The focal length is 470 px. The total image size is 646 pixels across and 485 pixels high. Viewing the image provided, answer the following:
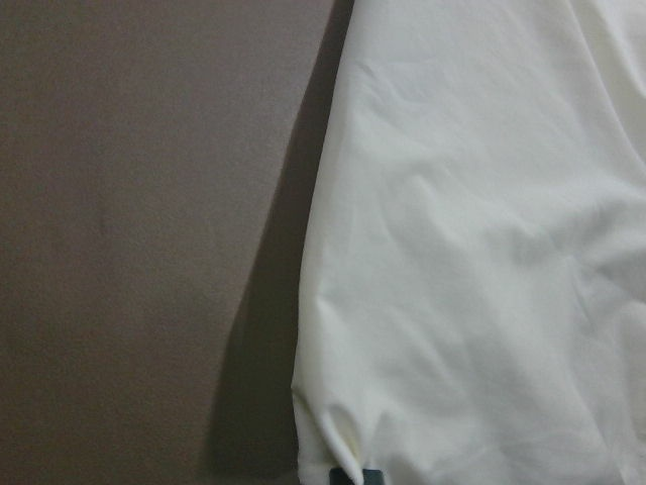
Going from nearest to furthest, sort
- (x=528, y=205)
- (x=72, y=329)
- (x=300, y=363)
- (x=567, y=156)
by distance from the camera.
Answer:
(x=72, y=329), (x=300, y=363), (x=528, y=205), (x=567, y=156)

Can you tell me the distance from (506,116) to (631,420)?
208mm

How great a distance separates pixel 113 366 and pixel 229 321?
0.04m

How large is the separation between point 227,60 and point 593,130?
0.26 m

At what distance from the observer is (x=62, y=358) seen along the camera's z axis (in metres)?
0.13

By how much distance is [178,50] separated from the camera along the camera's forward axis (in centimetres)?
16.6

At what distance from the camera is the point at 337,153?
187mm

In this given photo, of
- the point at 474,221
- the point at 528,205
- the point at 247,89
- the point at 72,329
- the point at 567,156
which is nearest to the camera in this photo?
the point at 72,329

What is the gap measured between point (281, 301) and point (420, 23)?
6.06 inches

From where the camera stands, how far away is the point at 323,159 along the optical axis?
188mm

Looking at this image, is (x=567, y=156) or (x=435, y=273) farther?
(x=567, y=156)

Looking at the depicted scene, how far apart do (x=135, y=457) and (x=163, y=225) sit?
0.235 ft

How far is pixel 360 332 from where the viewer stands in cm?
17.1

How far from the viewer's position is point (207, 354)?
15.8 centimetres

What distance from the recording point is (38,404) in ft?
0.42

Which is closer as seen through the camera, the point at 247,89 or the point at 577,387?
the point at 247,89

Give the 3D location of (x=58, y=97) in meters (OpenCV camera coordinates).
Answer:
(-0.081, -0.045, 0.142)

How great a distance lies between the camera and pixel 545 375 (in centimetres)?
22.8

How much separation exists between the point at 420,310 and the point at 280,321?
2.26 inches

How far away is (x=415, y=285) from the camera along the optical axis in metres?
0.19

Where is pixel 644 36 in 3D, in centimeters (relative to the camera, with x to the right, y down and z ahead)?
(25.7, -16.7, 37.3)

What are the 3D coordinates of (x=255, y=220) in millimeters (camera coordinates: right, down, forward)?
(-25, -9, 174)

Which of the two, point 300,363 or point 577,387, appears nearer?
point 300,363
